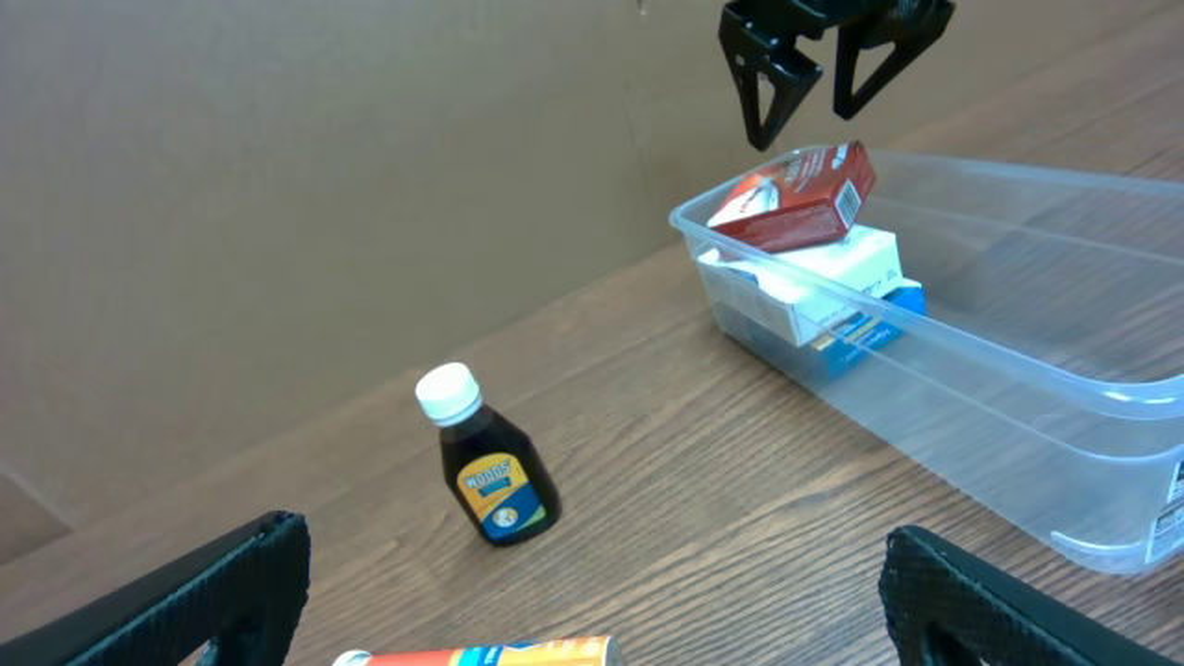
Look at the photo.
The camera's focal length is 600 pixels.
1. Camera-to-container near (1022, 391) range (centimetres)? Use a full sentence.
From where the picture was taken, the container near (1022, 391) is about 20.7 cm away.
2. Camera-to-bottle near (500, 481) range (centimetres)? Use a full sentence.
From where the picture was taken, the bottle near (500, 481) is about 32.6 cm away.
3. Camera-to-red box range (centimetres)? Use a full sentence.
From where the picture was taken, the red box is about 35.1 cm away.
4. Grasp planning: width of the red box (centimetres)? Use a full sentence.
The red box measures 9.7 cm across.
5. How wide is the bottle near (500, 481) where the fingers would close on it (centimetres)? Use a full sentence.
For the bottle near (500, 481), the width is 4.8 cm.
